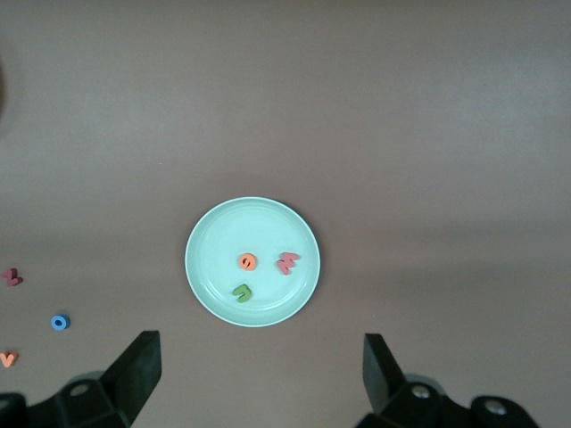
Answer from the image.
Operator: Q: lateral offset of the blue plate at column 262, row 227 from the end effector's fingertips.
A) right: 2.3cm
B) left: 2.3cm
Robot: B)
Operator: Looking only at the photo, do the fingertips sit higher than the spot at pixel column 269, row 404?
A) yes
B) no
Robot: A)
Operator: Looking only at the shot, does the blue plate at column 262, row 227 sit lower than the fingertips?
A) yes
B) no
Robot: B)
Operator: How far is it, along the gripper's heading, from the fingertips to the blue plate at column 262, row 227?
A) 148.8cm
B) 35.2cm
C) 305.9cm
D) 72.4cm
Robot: B)
